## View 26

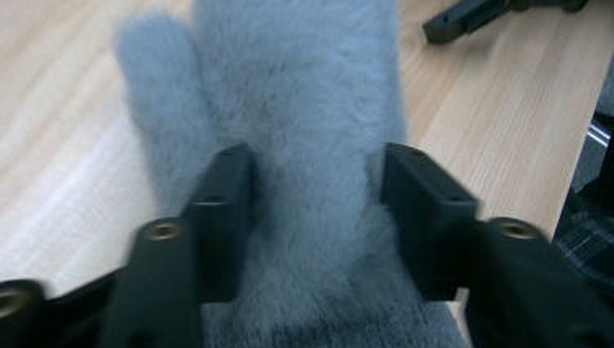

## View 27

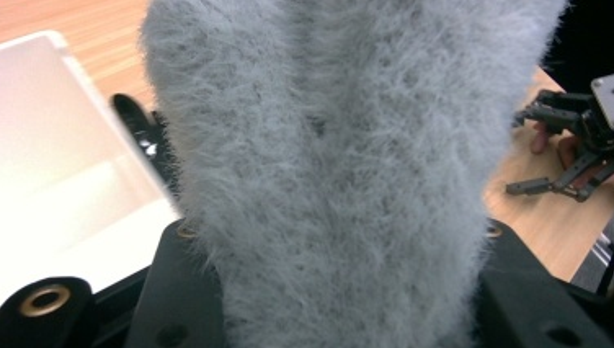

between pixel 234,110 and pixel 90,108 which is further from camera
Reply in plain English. In this photo, of pixel 234,110 and pixel 90,108, the more distant one is pixel 90,108.
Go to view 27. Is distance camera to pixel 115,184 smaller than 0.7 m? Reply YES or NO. YES
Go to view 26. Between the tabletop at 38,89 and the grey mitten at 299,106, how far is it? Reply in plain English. The straight-line distance between the grey mitten at 299,106 and the tabletop at 38,89 is 0.124 m.
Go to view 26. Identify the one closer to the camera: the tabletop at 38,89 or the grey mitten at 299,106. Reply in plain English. Between the grey mitten at 299,106 and the tabletop at 38,89, the nearer to the camera turns out to be the grey mitten.
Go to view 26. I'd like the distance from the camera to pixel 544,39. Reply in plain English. In camera coordinates, pixel 544,39 has a depth of 0.242 m.
